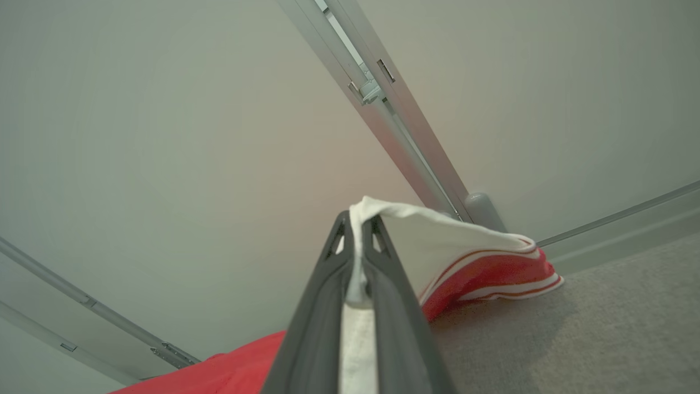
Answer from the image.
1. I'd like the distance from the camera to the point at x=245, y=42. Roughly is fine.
About 32 cm
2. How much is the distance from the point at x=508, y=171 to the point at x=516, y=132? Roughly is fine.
About 6 cm
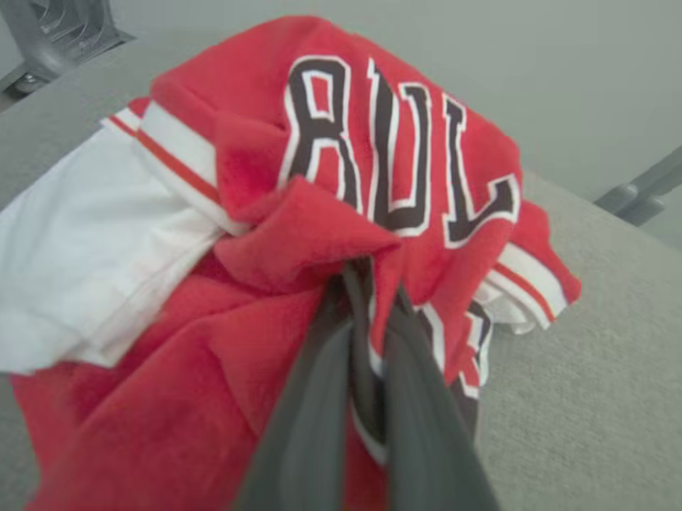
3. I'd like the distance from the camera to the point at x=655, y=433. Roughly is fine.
About 16 cm
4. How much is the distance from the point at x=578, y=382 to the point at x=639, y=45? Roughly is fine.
About 45 cm
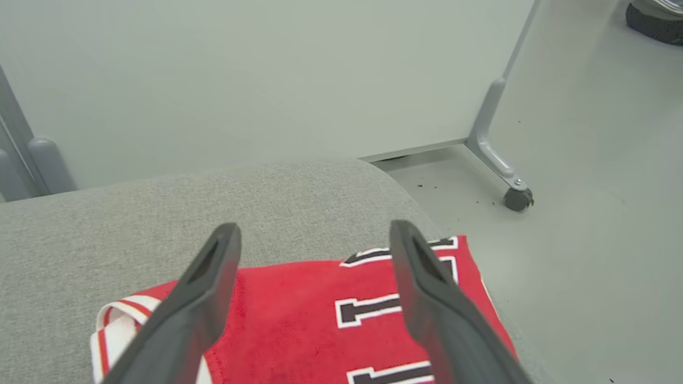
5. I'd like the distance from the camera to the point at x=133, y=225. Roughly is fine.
About 29 cm
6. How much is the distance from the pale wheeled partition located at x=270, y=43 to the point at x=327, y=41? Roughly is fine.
About 9 cm
